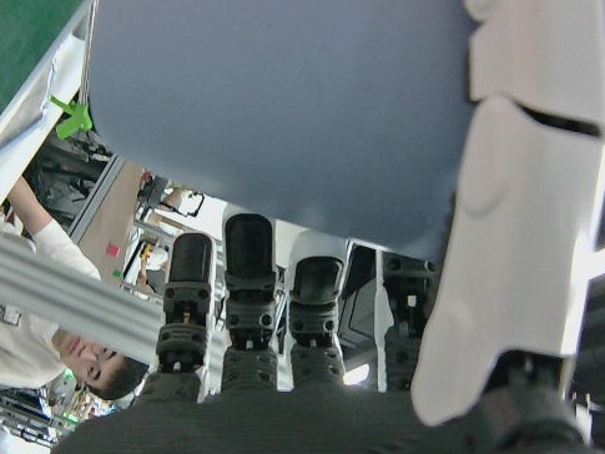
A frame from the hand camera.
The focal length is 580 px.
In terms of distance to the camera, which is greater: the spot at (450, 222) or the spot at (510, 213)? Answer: The spot at (450, 222)
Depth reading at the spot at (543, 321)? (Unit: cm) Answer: 7.5 centimeters
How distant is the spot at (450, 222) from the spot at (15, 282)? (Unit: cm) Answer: 62.3 centimeters
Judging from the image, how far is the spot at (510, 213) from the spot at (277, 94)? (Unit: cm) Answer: 5.3 centimeters
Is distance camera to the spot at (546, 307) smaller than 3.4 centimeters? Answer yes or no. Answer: No
